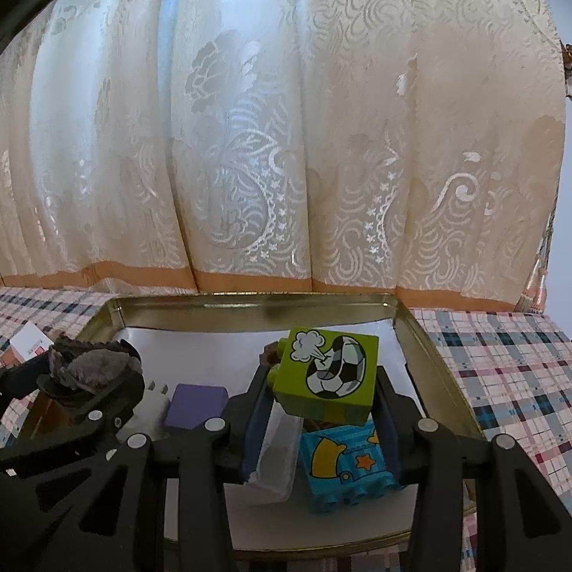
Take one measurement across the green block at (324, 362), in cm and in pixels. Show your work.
True size ≈ 3.8 cm
Edges: (317, 419), (329, 330)
Size in the image = √((329 − 317)² + (419 − 330)²) = 90 px
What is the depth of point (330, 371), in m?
0.101
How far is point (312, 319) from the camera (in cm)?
25.7
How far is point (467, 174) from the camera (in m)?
0.218
